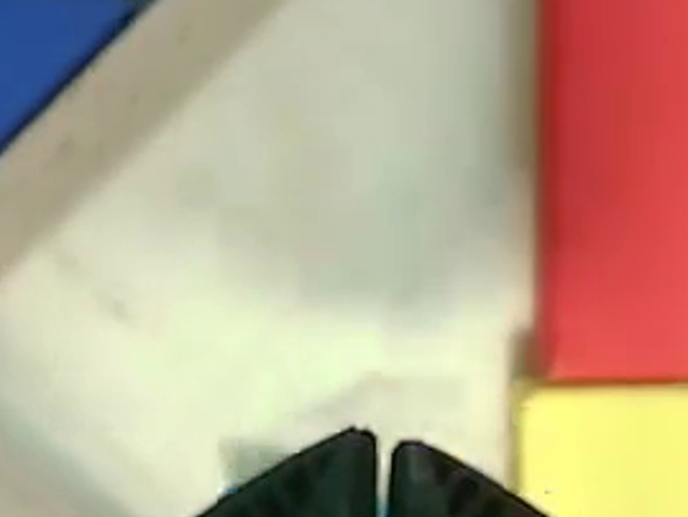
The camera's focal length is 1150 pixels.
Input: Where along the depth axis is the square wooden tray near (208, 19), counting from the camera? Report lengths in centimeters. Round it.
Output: Approximately 13 cm.
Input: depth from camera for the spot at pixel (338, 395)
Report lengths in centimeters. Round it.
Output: Approximately 14 cm.
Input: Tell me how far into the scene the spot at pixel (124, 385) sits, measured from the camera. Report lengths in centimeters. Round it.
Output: Approximately 14 cm.
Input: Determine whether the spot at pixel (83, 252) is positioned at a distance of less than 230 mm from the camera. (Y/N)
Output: Y.
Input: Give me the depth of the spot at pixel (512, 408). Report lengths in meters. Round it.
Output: Approximately 0.14 m.
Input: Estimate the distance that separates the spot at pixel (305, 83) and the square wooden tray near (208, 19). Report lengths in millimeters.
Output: Approximately 14 mm.
